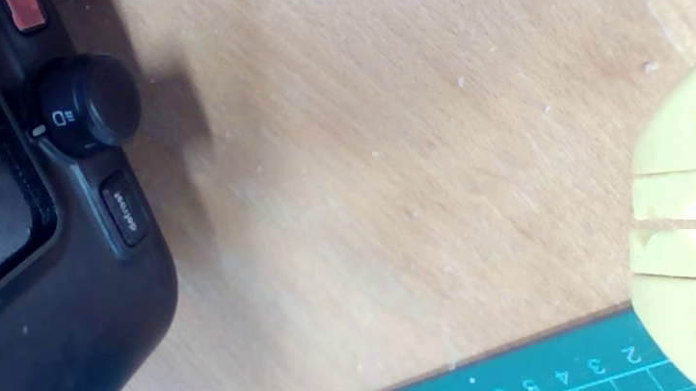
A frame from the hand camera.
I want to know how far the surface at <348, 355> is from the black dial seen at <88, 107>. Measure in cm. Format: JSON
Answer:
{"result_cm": 17.9}
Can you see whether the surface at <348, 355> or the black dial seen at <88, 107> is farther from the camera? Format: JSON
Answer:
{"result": "surface at <348, 355>"}
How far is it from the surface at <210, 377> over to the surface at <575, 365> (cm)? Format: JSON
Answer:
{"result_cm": 19.0}
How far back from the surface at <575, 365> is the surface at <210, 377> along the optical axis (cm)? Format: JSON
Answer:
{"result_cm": 8.4}
